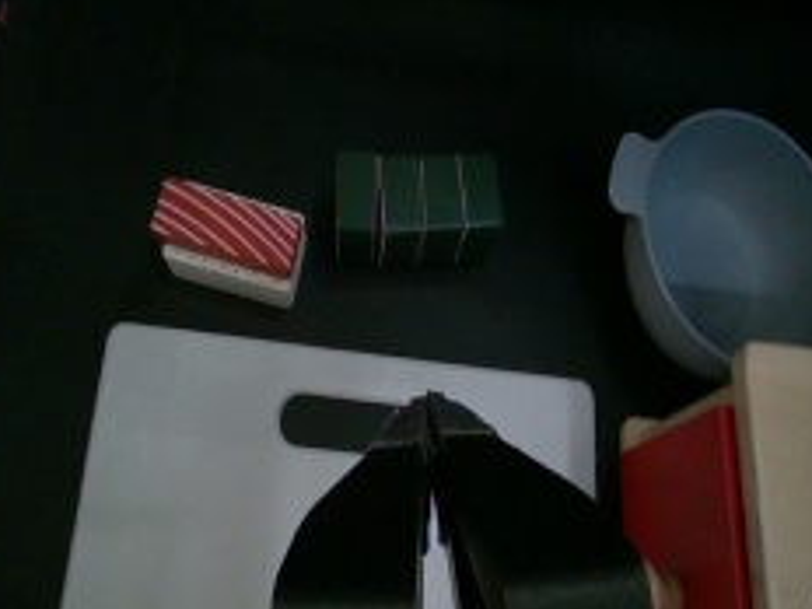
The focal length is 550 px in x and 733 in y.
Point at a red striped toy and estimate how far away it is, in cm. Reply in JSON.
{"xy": [232, 232], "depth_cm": 30.3}
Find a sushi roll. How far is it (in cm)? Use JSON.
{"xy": [418, 208], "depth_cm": 31.0}
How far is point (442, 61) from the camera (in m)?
0.378
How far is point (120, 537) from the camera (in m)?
0.290
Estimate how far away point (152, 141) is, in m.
0.352
